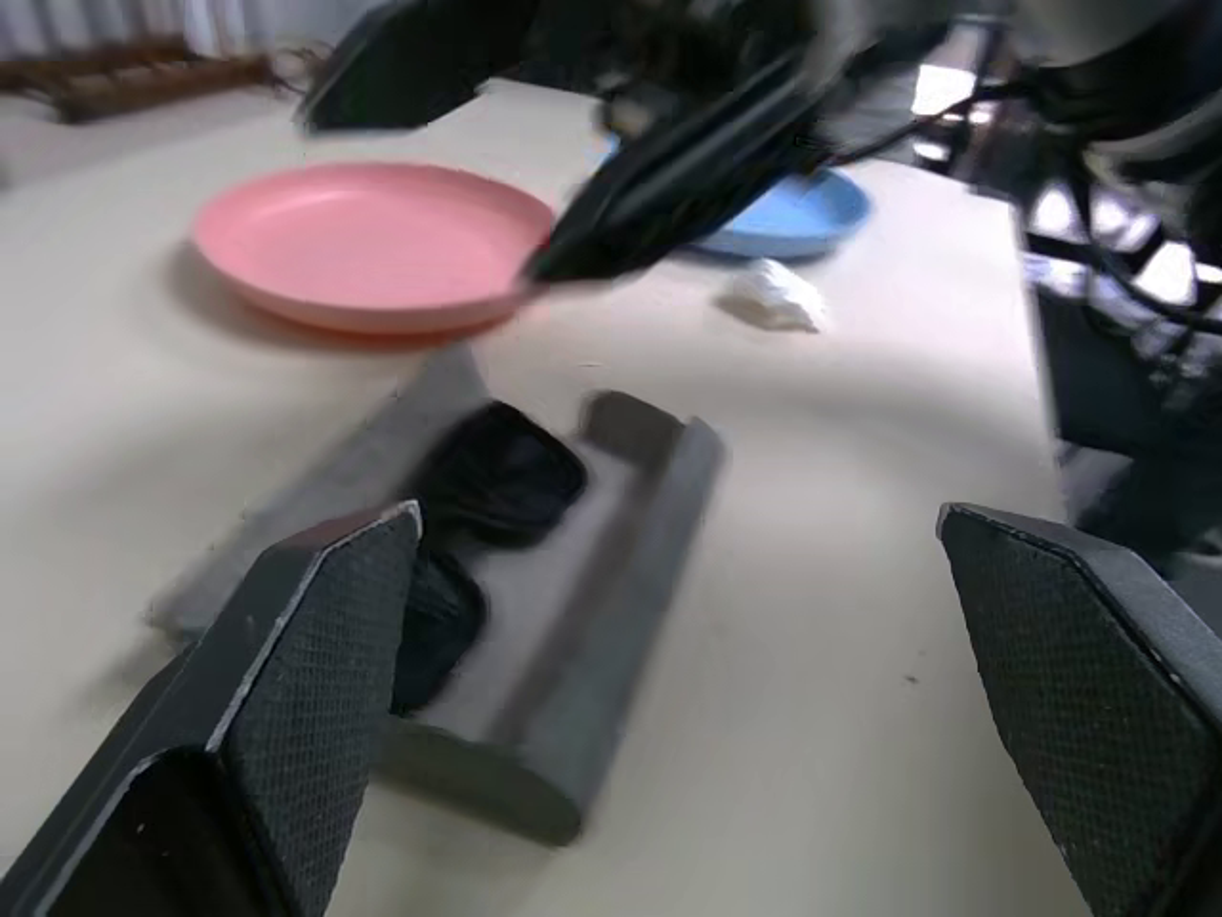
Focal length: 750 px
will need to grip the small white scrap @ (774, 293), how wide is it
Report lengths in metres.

0.035 metres

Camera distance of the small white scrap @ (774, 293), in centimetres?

40.8 centimetres

